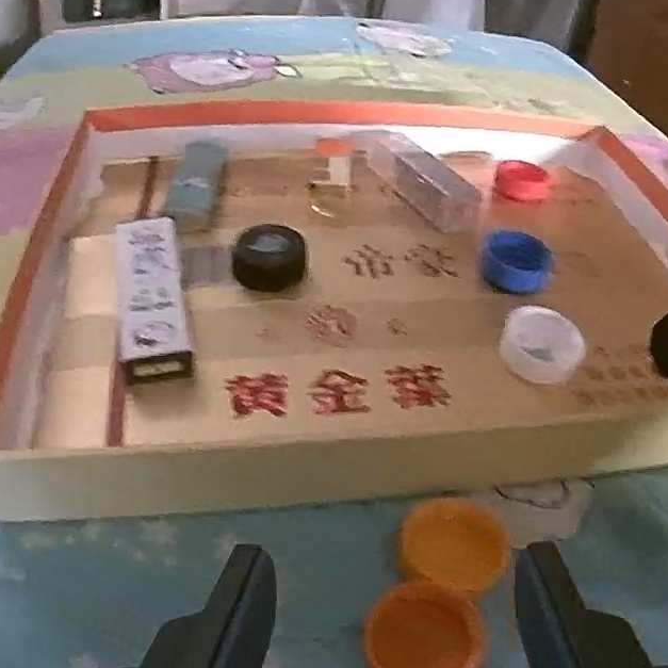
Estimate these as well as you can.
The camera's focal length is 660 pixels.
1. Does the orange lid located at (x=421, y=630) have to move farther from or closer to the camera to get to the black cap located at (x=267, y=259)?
Farther
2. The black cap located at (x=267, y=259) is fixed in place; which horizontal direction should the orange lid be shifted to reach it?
Left
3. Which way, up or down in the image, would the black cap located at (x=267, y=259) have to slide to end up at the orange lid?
Down
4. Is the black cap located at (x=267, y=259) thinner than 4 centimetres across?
Yep
